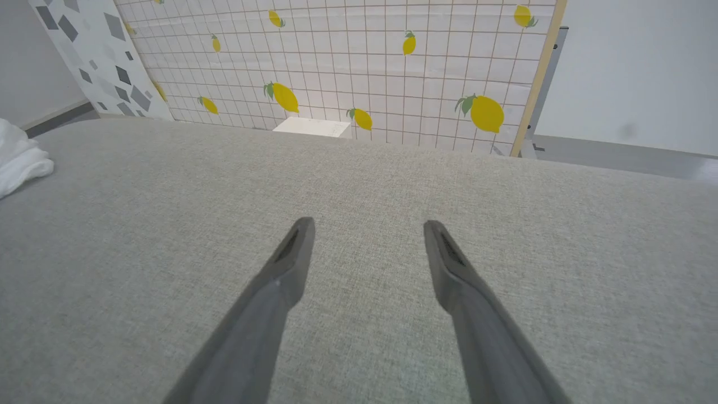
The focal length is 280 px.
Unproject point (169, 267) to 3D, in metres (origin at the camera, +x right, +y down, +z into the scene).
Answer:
(-0.115, 0.041, 0.165)

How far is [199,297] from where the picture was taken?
5.83 inches

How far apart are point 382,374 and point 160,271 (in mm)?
140

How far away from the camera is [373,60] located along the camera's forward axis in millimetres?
701

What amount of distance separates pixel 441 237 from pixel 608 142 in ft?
3.261

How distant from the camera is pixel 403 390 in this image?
11.1 cm

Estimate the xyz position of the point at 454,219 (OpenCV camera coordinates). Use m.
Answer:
(0.064, 0.013, 0.187)

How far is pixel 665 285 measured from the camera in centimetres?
14.2

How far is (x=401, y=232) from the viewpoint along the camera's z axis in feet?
0.585

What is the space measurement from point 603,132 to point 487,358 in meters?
1.004

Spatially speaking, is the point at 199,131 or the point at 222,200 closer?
the point at 222,200

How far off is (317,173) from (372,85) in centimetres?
58.1

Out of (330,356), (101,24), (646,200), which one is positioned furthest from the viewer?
(101,24)

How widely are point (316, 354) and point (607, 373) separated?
0.407ft

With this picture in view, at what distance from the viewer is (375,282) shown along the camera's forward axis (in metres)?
0.149

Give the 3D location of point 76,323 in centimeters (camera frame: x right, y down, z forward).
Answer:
(-15.1, 6.6, 14.0)

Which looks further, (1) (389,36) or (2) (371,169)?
(1) (389,36)

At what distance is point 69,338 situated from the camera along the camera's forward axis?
13.4 centimetres

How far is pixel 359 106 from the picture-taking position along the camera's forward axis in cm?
79.4

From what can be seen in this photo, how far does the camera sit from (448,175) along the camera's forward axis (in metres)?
0.232

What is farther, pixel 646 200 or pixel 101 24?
pixel 101 24

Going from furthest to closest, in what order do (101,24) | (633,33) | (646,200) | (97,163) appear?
(101,24) > (633,33) > (97,163) > (646,200)

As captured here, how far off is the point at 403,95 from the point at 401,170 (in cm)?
55.5
